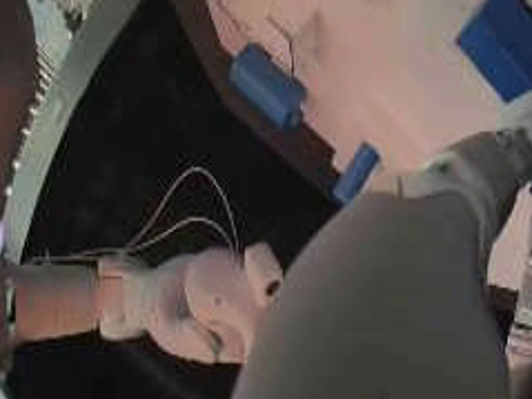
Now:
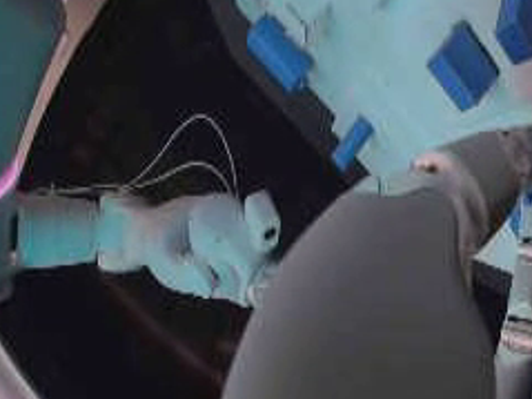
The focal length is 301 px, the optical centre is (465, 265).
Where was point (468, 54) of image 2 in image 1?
[513, 20]
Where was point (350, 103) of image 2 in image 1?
[351, 130]
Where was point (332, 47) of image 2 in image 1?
[325, 66]
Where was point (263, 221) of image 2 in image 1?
[265, 276]
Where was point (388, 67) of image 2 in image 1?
[393, 75]
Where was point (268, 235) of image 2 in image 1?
[271, 289]
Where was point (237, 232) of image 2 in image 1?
[238, 290]
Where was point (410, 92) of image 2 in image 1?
[423, 101]
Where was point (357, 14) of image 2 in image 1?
[351, 13]
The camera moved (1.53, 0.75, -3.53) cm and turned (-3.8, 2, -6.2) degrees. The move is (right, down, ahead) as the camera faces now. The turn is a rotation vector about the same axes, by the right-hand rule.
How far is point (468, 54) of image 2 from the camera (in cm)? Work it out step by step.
Same point in image 1: (513, 20)
Lens distortion: too large to triangulate
Depth by eye ≈ 10.2 cm
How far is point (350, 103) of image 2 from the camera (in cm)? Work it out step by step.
Same point in image 1: (351, 130)
Lens distortion: too large to triangulate
Depth by eye ≈ 24.7 cm
